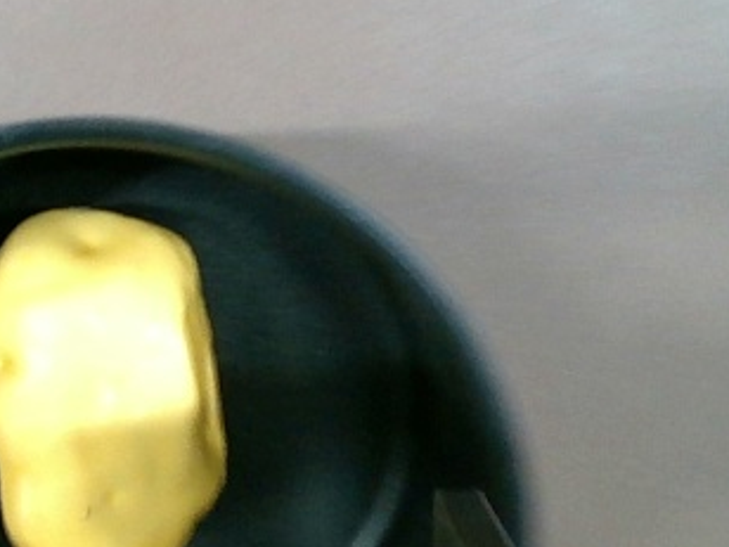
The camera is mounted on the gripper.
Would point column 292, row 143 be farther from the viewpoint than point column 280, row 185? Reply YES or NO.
YES.
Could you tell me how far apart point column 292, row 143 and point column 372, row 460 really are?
Approximately 0.091 m.
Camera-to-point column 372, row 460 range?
Approximately 0.266 m.
